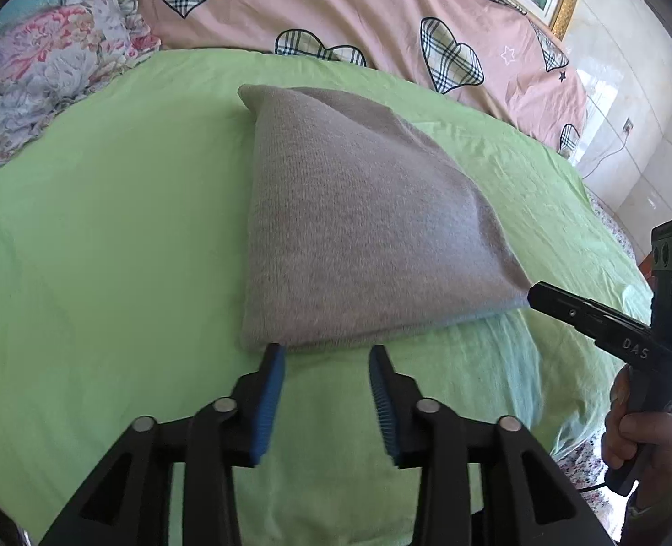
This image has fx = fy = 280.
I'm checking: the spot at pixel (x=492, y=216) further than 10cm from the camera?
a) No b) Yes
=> b) Yes
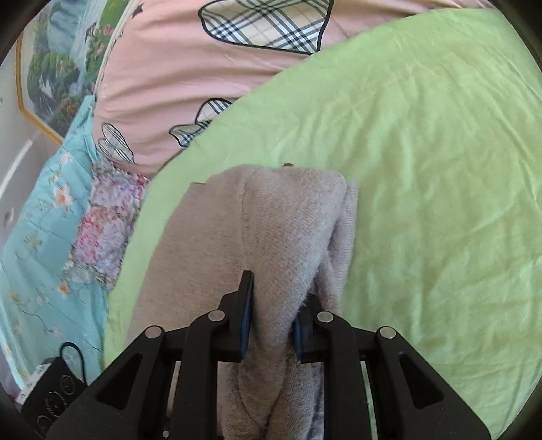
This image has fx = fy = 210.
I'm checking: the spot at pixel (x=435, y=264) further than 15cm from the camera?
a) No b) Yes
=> a) No
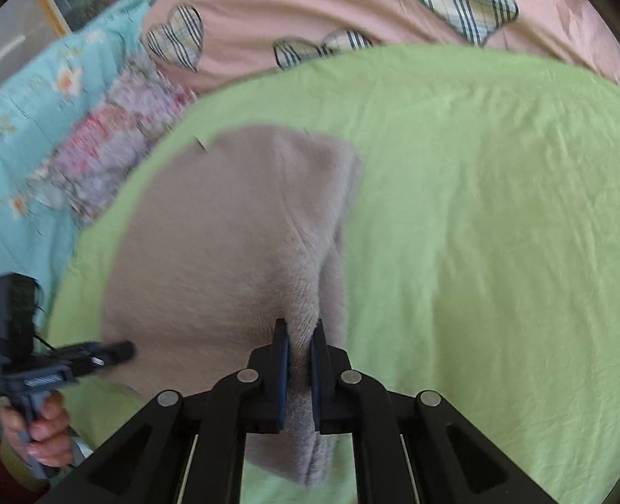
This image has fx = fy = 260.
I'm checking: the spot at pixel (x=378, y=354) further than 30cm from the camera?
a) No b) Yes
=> a) No
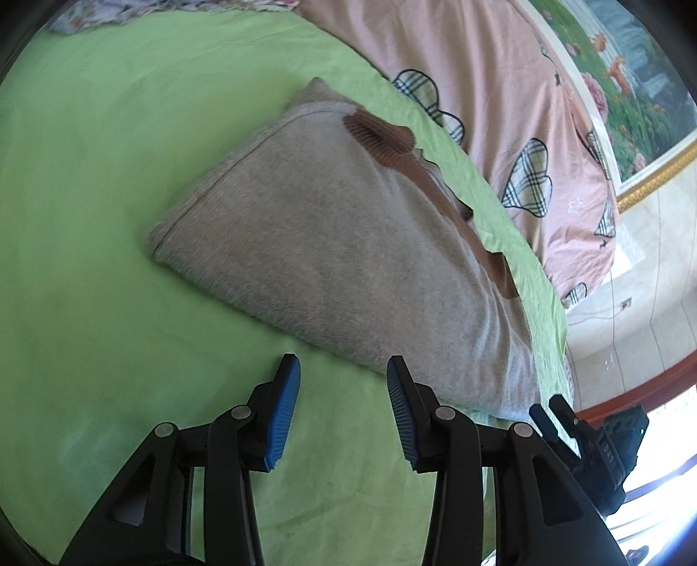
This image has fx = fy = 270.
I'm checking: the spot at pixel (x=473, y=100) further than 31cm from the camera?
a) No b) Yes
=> b) Yes
